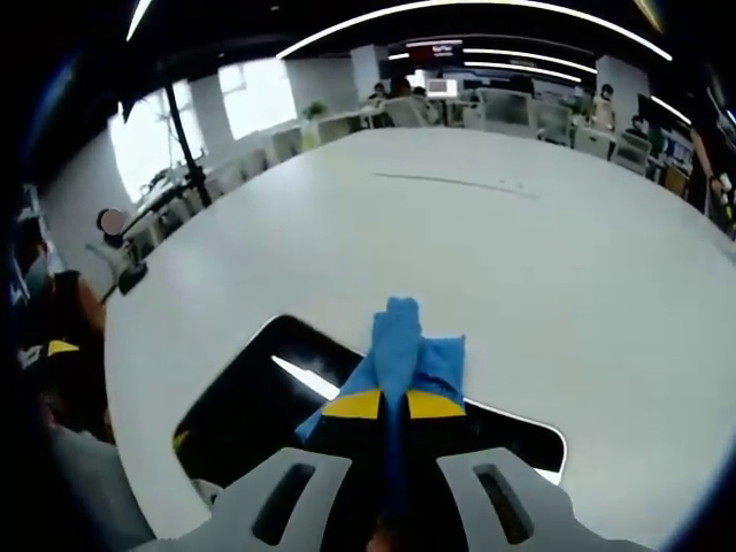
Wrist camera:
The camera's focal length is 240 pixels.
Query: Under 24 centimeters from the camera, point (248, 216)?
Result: no
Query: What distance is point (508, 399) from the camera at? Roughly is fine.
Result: 12 centimeters
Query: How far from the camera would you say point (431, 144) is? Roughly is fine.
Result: 59 centimeters
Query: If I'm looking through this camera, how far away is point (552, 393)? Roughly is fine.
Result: 11 centimeters
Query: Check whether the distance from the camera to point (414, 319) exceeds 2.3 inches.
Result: yes
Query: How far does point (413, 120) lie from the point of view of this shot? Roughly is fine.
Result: 155 centimeters
